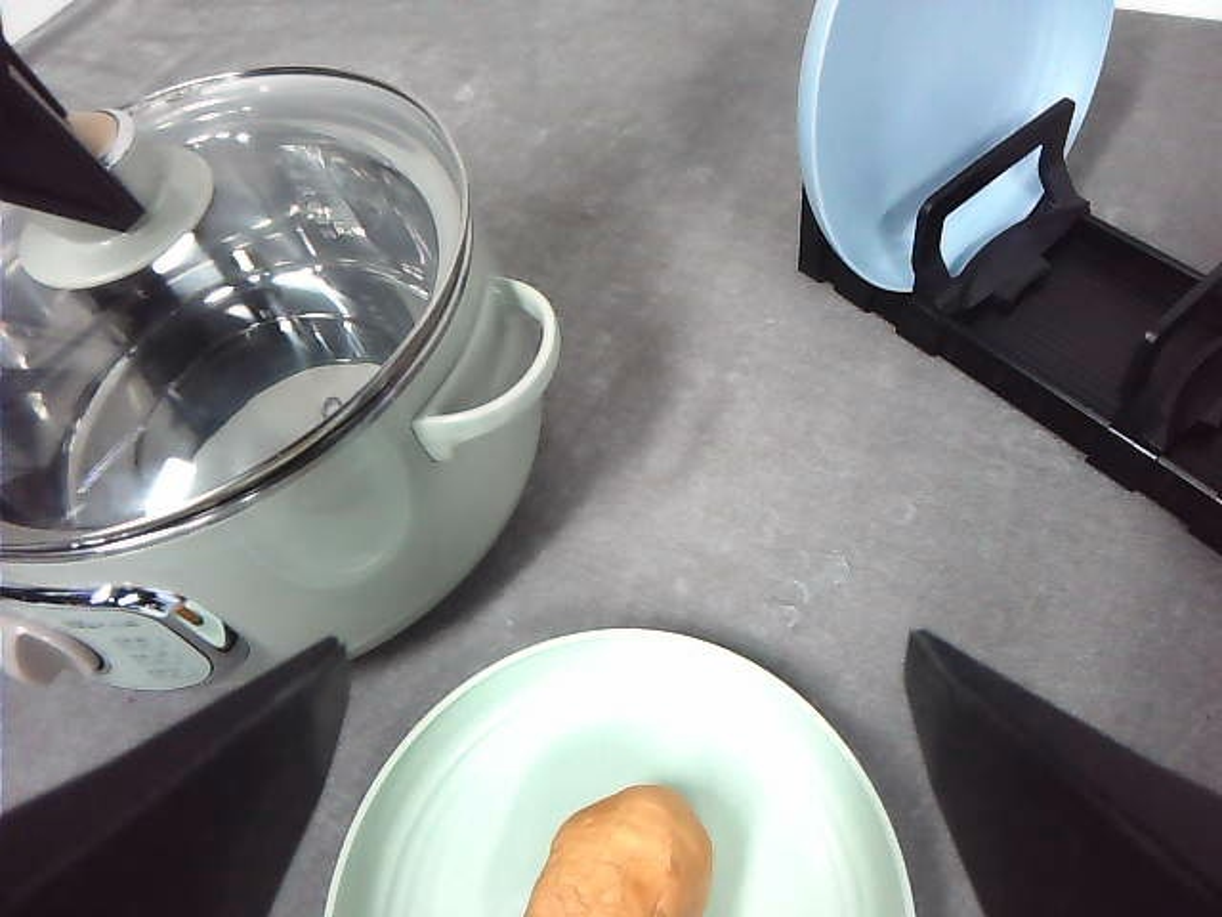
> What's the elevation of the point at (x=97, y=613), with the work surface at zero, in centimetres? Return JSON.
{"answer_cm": 11.0}
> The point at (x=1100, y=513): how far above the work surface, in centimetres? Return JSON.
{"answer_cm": 0.0}
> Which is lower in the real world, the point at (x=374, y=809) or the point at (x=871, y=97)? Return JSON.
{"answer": "point at (x=374, y=809)"}
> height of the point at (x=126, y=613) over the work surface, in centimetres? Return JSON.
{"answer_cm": 10.9}
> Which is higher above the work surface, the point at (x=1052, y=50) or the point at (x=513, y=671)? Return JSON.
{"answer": "point at (x=1052, y=50)"}
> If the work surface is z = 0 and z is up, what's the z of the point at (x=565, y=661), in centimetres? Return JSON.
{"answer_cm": 2.1}
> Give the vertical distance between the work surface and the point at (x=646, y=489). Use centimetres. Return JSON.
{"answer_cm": 0.0}
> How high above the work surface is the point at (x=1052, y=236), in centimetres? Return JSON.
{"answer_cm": 1.9}
